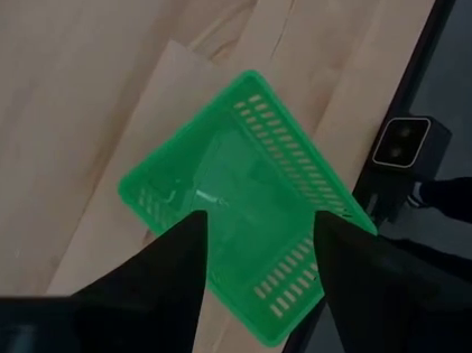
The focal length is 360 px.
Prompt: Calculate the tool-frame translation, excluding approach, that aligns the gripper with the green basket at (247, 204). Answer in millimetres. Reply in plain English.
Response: In the tool frame, pointing the fingers straight at the green basket at (247, 204) calls for a shift of 1 mm right and 73 mm down.

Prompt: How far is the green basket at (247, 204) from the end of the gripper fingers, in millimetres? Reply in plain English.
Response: The green basket at (247, 204) is located 183 mm from the end effector's fingertips.

